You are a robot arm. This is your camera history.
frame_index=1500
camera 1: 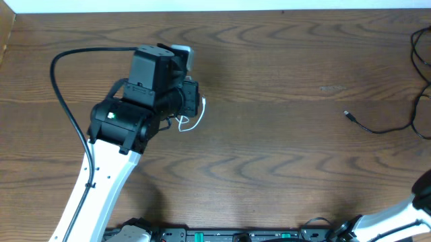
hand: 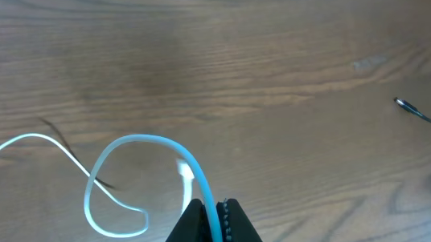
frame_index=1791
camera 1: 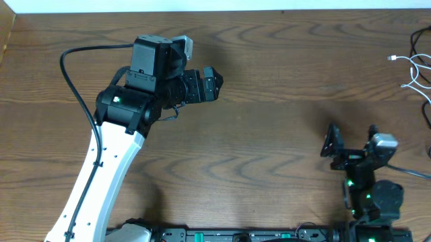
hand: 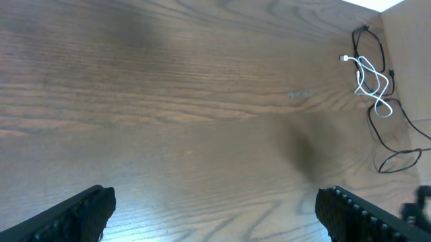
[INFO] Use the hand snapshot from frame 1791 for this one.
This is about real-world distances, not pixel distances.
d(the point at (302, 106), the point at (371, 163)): 30 centimeters
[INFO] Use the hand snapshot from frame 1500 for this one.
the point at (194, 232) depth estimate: 7 centimeters
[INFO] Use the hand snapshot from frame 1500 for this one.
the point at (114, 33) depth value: 40 centimeters
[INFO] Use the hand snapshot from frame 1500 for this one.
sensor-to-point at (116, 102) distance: 37 centimeters
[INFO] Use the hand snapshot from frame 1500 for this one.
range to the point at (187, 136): 38 centimeters
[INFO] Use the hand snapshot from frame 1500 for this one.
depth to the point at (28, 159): 33 centimeters
